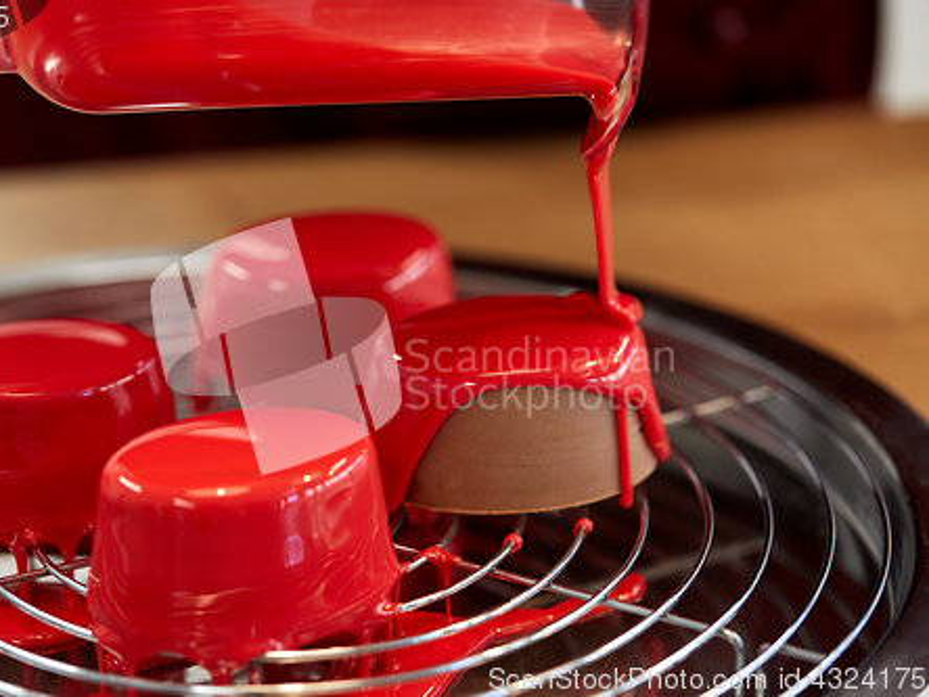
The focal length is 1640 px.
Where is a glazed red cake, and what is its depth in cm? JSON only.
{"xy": [239, 543], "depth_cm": 38.6}
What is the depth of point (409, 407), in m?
0.448
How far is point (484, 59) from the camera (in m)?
0.391
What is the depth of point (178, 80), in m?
0.384
